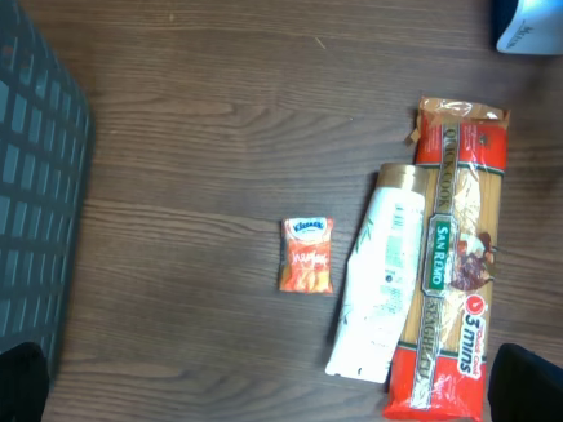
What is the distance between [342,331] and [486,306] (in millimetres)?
136

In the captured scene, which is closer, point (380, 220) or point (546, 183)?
point (380, 220)

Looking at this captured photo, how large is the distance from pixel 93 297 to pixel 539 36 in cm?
53.2

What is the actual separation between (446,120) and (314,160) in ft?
0.450

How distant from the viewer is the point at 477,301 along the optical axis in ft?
1.296

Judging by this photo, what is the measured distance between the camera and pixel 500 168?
1.379 ft

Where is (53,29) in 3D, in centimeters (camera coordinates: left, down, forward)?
(26.6, -21.2, 47.7)

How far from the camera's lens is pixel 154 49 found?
18.63 inches

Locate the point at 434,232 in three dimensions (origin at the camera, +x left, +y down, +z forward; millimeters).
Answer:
(-147, 21, 410)

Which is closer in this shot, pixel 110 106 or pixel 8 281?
pixel 8 281

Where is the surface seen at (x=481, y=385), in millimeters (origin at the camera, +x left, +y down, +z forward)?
(-43, 37, 90)

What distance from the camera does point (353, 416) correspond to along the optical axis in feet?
1.358

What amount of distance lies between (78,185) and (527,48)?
0.490 meters

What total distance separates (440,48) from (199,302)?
381mm

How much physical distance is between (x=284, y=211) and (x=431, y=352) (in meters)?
0.197

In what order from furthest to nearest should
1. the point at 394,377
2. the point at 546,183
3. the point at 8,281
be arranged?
the point at 546,183 → the point at 394,377 → the point at 8,281

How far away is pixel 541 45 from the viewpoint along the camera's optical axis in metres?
0.451

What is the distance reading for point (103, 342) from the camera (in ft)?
1.392

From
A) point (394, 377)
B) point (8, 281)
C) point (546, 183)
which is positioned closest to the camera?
point (8, 281)

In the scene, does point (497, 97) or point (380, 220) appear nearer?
point (380, 220)

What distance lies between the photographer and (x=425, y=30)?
18.74 inches

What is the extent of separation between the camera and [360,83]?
0.467 meters

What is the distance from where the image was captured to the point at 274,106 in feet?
1.517
